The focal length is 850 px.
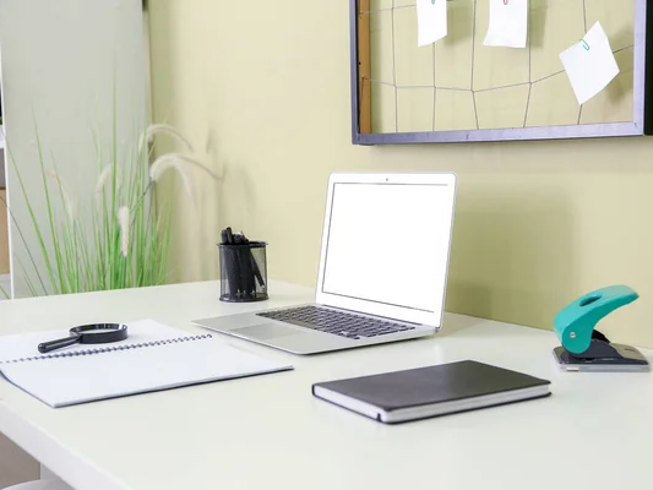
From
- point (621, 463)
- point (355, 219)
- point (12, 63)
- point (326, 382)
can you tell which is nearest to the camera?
point (621, 463)

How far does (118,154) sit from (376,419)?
63.5 inches

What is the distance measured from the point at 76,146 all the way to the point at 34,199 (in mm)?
173

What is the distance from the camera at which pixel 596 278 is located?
46.2 inches

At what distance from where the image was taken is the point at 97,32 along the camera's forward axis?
2.19 m

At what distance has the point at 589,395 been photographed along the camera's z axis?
0.87 meters

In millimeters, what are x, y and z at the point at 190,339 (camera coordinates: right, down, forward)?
(-187, 131, 1174)

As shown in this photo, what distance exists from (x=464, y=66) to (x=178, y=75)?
104 cm

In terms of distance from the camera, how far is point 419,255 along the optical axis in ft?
4.09

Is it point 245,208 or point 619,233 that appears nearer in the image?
point 619,233

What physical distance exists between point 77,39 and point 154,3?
0.24 meters

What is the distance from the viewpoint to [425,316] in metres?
1.21

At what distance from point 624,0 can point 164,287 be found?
1049 millimetres

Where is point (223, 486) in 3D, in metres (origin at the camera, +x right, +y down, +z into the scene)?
(-0.08, 0.18, 0.65)

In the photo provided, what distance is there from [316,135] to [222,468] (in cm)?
110

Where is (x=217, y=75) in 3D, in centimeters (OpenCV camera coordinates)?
(-26, -40, 202)

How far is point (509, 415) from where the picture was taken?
809 millimetres

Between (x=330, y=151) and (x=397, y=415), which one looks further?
(x=330, y=151)

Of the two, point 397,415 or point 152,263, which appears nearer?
point 397,415

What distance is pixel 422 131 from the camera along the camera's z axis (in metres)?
1.41

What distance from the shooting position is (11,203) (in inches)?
81.2

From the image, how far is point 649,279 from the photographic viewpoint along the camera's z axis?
3.62 feet

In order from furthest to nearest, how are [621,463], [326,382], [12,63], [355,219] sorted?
[12,63], [355,219], [326,382], [621,463]
